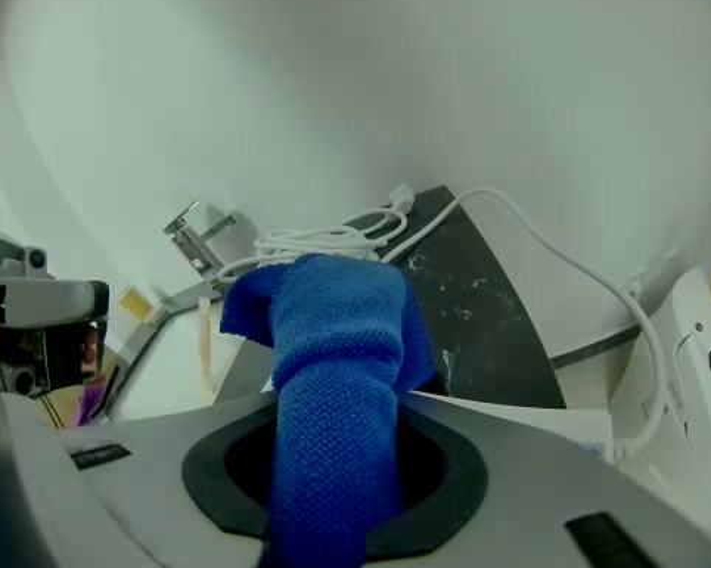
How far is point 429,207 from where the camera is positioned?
0.342 meters

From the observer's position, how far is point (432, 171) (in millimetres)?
372

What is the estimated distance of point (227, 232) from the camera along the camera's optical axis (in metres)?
0.485

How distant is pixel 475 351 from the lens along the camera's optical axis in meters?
0.160

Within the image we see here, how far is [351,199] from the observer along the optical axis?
0.417 metres

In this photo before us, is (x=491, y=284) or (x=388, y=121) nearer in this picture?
(x=491, y=284)

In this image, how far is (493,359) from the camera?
150 mm

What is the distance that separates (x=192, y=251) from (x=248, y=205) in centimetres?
17.7

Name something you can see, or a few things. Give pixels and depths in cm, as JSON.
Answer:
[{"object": "blue knitted cloth", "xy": [338, 338], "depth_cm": 7.4}]

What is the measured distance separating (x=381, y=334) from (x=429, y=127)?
398 millimetres

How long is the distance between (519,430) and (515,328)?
12.6 cm

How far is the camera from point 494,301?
18.3 centimetres

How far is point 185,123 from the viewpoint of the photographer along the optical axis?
33.1 cm

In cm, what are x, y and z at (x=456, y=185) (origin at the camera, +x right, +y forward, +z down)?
(19.1, 38.1, -18.3)

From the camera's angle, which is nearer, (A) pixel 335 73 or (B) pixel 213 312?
(A) pixel 335 73

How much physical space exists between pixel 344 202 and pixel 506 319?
0.350m

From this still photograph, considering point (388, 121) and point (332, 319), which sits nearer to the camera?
point (332, 319)

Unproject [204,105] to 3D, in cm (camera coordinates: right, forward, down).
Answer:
(-29.6, 31.2, -35.3)
